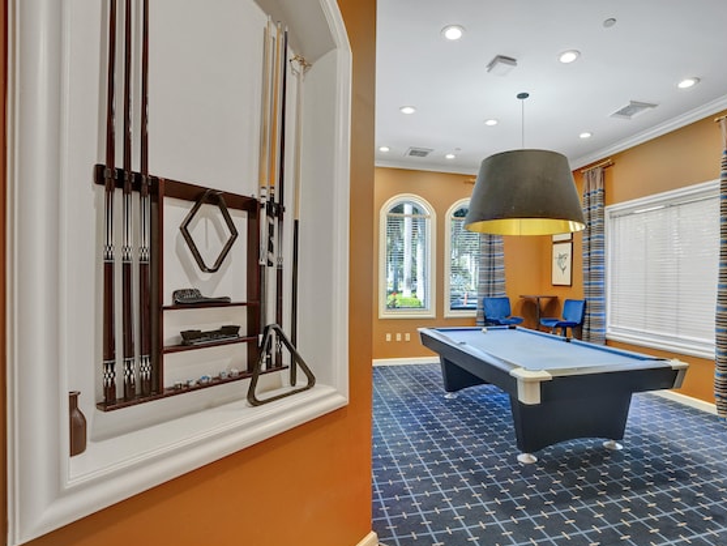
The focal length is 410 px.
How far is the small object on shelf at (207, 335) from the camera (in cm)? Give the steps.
Edge pixels: (180, 338), (239, 331)
True size ~ 21.0 cm
Apparent size = sqrt((239 - 180)**2 + (338 - 331)**2) = 59 px
Depth = focal length * true size / apparent size = 410 * 21.0 / 59 = 145.9 cm
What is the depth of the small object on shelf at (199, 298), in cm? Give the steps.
Edge pixels: (171, 297), (230, 297)
True size ~ 19.7 cm
Apparent size = 230 - 171 = 59 px
Depth = focal length * true size / apparent size = 410 * 19.7 / 59 = 136.9 cm
